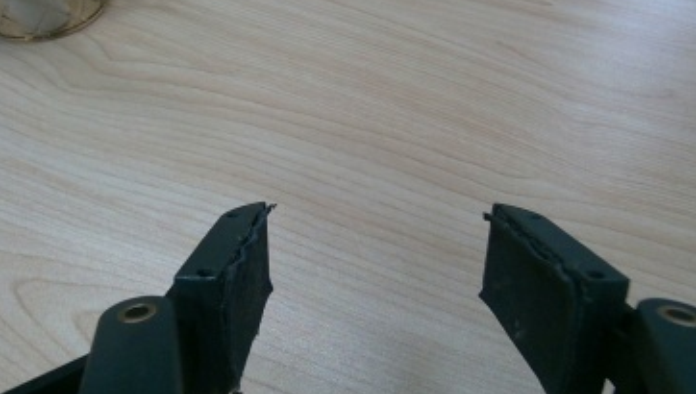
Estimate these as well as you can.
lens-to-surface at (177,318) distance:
6.9 centimeters.
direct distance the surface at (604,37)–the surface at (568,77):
5.3 centimeters.
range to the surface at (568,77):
23.4 centimeters.
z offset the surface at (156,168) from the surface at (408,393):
4.6 centimeters.
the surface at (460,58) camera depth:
23.8 centimeters.
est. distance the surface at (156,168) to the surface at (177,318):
13.0 centimeters.
